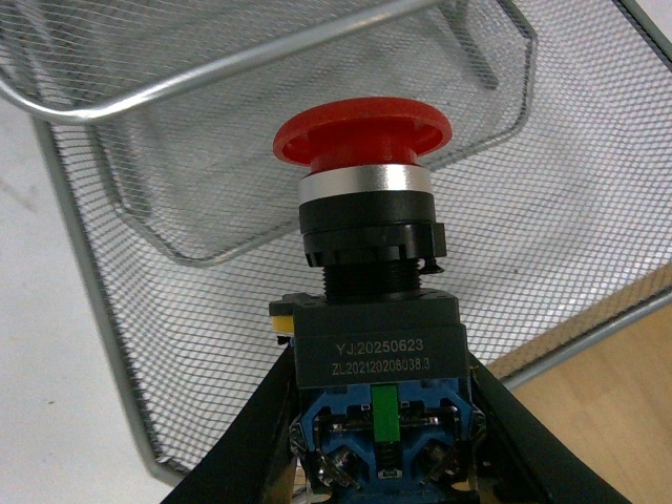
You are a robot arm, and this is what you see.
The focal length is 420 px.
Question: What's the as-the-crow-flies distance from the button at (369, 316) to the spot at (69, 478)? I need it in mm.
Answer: It's about 209 mm.

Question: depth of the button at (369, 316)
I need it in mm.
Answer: The camera is 76 mm from the button at (369, 316).

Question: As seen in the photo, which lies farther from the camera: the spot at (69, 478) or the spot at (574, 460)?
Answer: That's the spot at (69, 478).

